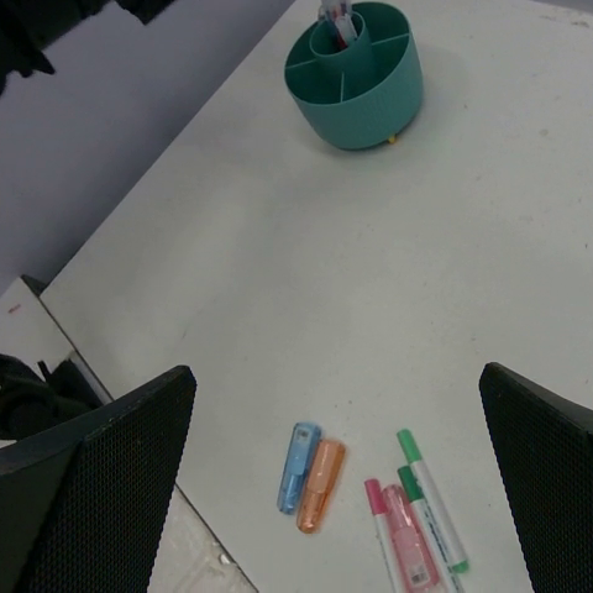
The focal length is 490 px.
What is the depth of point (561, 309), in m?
0.443
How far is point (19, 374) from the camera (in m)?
0.481
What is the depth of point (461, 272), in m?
0.490
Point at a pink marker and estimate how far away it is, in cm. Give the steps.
Pixel: (415, 561)
Edge pixels: (393, 543), (421, 534)
Apparent span = sqrt((421 - 393)^2 + (543 - 534)^2) = 29 px
Physical span: about 2.6 cm
Distance from the camera = focal length * physical span / apparent span = 490 * 2.6 / 29 = 43.9 cm
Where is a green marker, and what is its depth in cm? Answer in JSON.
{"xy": [457, 556], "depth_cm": 39.3}
